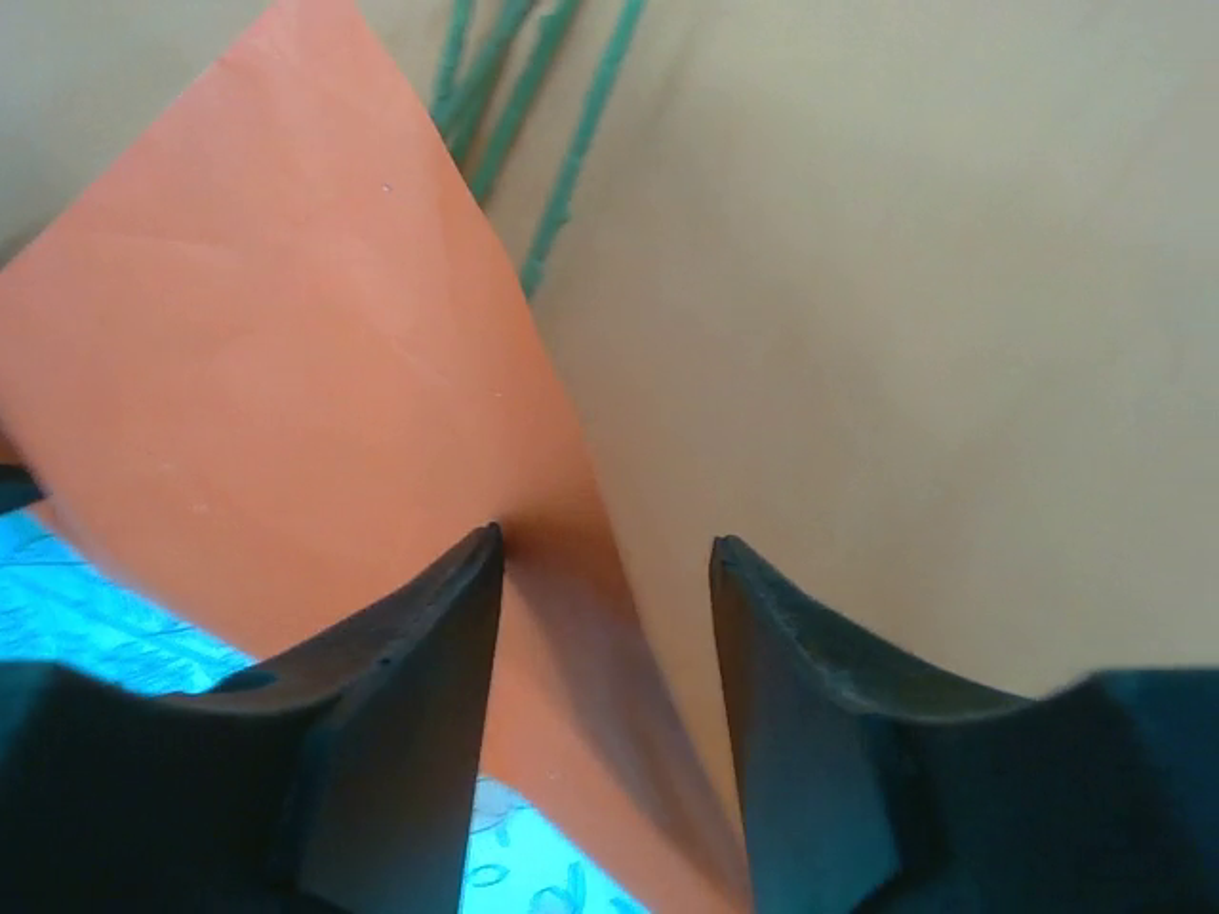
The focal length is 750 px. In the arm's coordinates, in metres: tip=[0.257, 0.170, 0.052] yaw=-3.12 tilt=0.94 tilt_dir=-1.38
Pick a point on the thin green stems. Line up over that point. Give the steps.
Thin green stems: pixel (570, 155)
Where the gripper would land: (643, 539)
Error right in the image ≈ -0.019 m
Error up in the image ≈ 0.100 m
Image right, in the arm's axes = (cos(yaw), sin(yaw)) = (cos(-3.12), sin(-3.12)) = (-1.000, -0.022)
Image up, in the arm's axes = (-sin(yaw), cos(yaw)) = (0.022, -1.000)
Move = error right × image right + error up × image up = -0.019 × (-1.000, -0.022) + 0.100 × (0.022, -1.000) = (0.021, -0.100) m
Target = tip + move = (0.257, 0.170) + (0.021, -0.100) = (0.278, 0.070) m
Distance to move = √(0.021² + (-0.100)²) = 0.102 m
Lined up already (within 0.02 m)? 0.102 ≥ 0.02, so no
